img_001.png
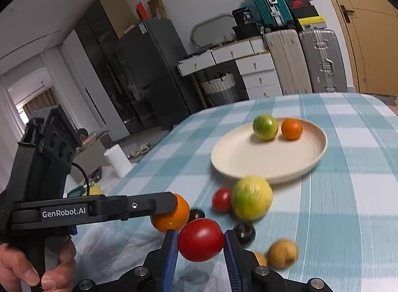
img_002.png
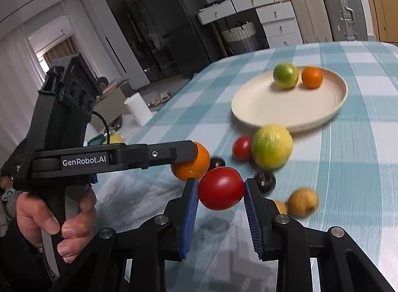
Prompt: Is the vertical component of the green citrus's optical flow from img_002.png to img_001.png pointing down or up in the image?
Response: down

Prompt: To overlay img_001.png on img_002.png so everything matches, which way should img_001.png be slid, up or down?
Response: up

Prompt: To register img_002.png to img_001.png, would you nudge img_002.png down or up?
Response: down

